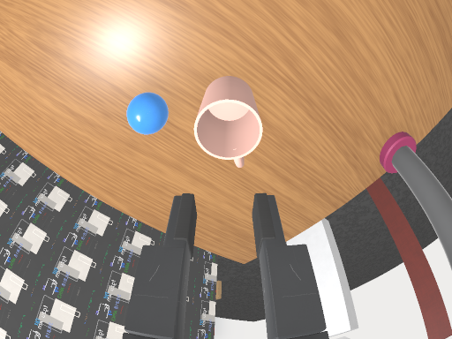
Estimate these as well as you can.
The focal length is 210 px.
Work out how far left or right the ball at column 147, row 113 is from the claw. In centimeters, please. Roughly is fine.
The off-center distance of the ball at column 147, row 113 from the gripper centerline is 9 centimeters to the left.
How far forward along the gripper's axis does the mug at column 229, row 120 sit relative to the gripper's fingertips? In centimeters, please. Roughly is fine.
Ignoring sideways offset, the mug at column 229, row 120 is ahead of the fingertips along the approach axis by 18 centimeters.
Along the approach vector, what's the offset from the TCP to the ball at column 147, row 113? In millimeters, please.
The approach depth from the fingertips to the ball at column 147, row 113 is about 130 millimeters.
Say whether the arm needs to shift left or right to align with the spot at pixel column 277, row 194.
In the photo, the spot at pixel column 277, row 194 is found to the right of the gripper.
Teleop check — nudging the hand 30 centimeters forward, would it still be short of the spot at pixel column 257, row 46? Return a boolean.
false
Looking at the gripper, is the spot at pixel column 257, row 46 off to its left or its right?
Relative to my fingers, the spot at pixel column 257, row 46 is on my right.
